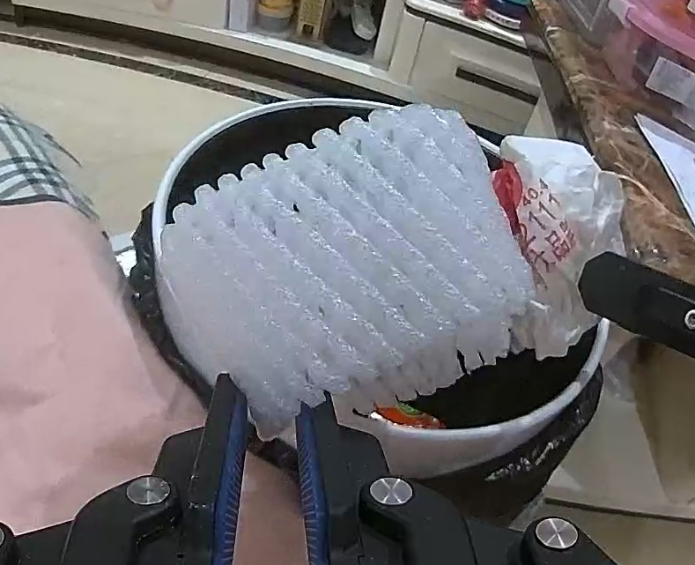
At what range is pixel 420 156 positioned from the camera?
108mm

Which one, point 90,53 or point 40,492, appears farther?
point 90,53

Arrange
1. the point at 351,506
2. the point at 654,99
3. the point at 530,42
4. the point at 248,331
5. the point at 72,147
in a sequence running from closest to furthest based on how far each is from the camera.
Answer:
the point at 351,506 → the point at 248,331 → the point at 654,99 → the point at 530,42 → the point at 72,147

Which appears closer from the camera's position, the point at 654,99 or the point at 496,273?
the point at 496,273

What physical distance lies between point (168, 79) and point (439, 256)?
129.3cm

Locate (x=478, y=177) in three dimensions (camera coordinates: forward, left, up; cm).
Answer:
(11.2, -2.8, 2.2)

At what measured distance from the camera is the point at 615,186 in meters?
0.16

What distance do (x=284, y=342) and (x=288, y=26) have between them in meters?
1.29

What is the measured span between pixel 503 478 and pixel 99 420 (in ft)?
0.46

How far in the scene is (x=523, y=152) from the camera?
16.8 centimetres

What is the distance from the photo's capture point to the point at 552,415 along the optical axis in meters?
0.18

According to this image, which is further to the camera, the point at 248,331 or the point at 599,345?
the point at 599,345

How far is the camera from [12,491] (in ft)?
0.47

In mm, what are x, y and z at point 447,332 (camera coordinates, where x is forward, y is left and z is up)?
(102, -19, -10)

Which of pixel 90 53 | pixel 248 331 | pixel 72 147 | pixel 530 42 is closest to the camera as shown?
pixel 248 331

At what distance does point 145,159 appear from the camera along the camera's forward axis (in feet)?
3.31

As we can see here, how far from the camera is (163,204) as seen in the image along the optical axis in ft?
0.66

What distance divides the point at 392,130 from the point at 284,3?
124.0cm

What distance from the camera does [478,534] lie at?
7.3 cm

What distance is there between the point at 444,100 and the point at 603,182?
3.605 ft

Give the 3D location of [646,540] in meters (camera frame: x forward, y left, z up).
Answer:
(0.645, -0.450, -0.376)

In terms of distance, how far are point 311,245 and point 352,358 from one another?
0.02 metres

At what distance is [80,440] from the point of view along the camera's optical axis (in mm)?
163
